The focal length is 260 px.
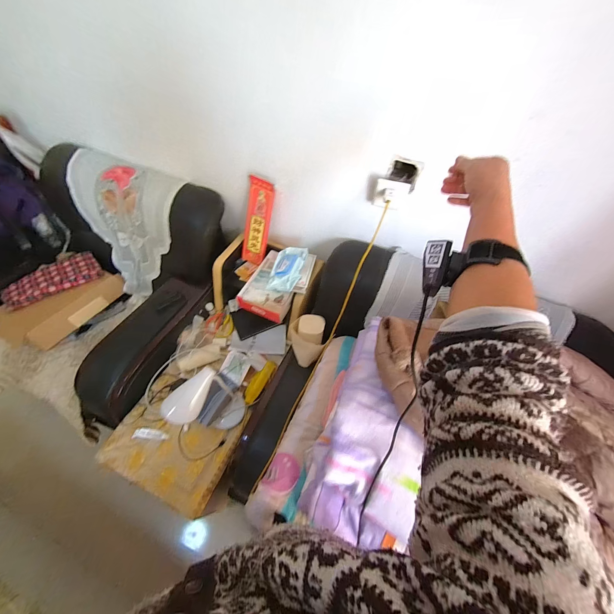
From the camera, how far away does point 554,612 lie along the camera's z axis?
0.124 meters

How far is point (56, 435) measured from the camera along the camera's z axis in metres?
1.286

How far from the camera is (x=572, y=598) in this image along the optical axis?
5.01 inches

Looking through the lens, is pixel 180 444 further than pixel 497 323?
Yes

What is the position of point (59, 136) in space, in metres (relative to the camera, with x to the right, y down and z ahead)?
(-1.114, -0.767, 1.173)

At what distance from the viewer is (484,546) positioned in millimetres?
151

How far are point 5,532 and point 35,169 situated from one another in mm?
1606

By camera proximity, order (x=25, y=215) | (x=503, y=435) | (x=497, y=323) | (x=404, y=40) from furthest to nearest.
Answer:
(x=25, y=215) → (x=404, y=40) → (x=497, y=323) → (x=503, y=435)

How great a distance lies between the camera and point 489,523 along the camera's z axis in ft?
0.518

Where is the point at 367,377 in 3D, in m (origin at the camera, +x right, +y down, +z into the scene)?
(0.139, 0.163, 0.603)

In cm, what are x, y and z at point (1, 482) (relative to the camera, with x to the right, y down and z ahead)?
(-138.8, 80.0, 118.6)

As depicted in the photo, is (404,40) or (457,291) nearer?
(457,291)

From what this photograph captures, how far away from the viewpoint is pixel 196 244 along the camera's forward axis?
1.001m

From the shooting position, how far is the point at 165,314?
96.0 cm

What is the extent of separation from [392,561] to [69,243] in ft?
5.213

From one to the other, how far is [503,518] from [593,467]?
42.5cm

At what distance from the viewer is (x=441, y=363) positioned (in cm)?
25.8

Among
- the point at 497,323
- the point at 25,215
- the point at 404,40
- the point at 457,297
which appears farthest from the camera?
the point at 25,215

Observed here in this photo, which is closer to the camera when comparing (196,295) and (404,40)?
(404,40)

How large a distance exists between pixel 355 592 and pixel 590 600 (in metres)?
0.118

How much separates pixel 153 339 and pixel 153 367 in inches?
4.03

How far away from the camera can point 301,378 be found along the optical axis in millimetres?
839

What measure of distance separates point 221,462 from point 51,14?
67.02 inches
